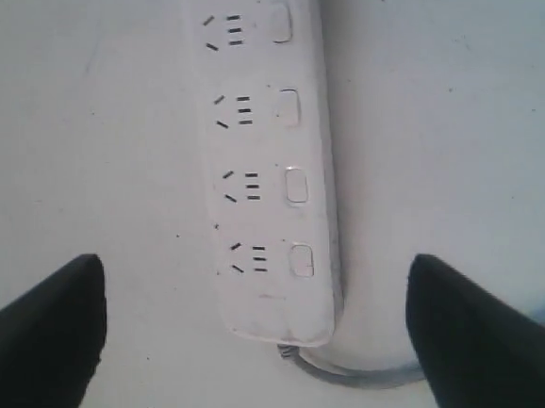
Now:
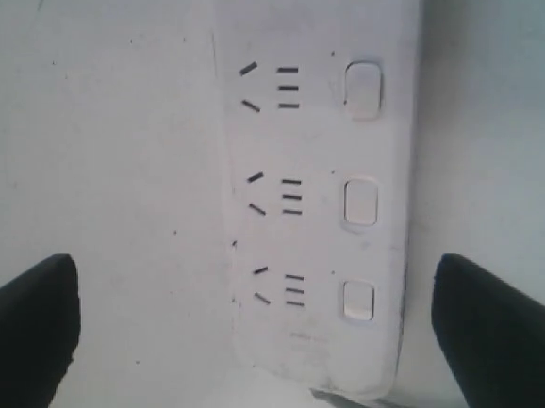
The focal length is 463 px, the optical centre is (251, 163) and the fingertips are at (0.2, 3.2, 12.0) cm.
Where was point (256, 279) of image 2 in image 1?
[233, 253]
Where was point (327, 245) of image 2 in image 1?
[278, 220]
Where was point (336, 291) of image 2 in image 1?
[287, 255]
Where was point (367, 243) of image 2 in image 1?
[303, 214]
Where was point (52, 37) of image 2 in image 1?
[93, 93]
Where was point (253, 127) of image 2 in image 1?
[223, 139]
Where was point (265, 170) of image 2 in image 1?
[234, 169]
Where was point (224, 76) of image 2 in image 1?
[204, 106]
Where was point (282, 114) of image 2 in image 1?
[241, 128]
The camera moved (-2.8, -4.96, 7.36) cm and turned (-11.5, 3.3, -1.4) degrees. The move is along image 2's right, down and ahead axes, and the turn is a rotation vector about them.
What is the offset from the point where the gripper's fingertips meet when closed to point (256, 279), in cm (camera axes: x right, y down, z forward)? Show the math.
In image 1: (233, 253)
Lens distortion: small
With the camera's turn undone = (233, 253) rotated by (11.5, -3.3, 1.4) degrees = (206, 158)
Disparity in y = 158 − 279 = -121 px
Pixels from centre = 158 − 163 = -5 px
Depth = (focal length × move down − pixels from centre × move ahead) ÷ disparity = (463 × (-4.96) − (-5) × 7.36) ÷ (-121) = (-2296.48 − (-36.8)) ÷ (-121) = -2259.68 ÷ (-121) = 18.7 cm
Right of the camera = (x − centre x) × depth ÷ focal length = (256 − 251) × 18.7 ÷ 463 = 0.2 cm
Down from the camera = (y − centre y) × depth ÷ focal length = (279 − 163) × 18.7 ÷ 463 = 4.7 cm
Offset = (right, down, depth) − fingertips = (0.2, 4.7, 18.7) − (0.2, 3.2, 12.0) = (0.0, 1.5, 6.7) cm
Would the fingertips close on that exact spot? no
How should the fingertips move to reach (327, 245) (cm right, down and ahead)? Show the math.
In image 1: (278, 220)
Lens distortion: small
With the camera's turn undone = (278, 220) rotated by (11.5, -3.3, 1.4) degrees = (251, 127)
Disparity in y = 127 − 245 = -118 px
Pixels from centre = 127 − 163 = -36 px
Depth = (focal length × move down − pixels from centre × move ahead) ÷ disparity = (463 × (-4.96) − (-36) × 7.36) ÷ (-118) = (-2296.48 − (-264.96)) ÷ (-118) = -2031.52 ÷ (-118) = 17.2 cm
Right of the camera = (x − centre x) × depth ÷ focal length = (327 − 251) × 17.2 ÷ 463 = 2.8 cm
Down from the camera = (y − centre y) × depth ÷ focal length = (245 − 163) × 17.2 ÷ 463 = 3.0 cm
Offset = (right, down, depth) − fingertips = (2.8, 3.0, 17.2) − (0.2, 3.2, 12.0) = (2.6, -0.2, 5.2) cm
Would the fingertips close on that exact spot? no
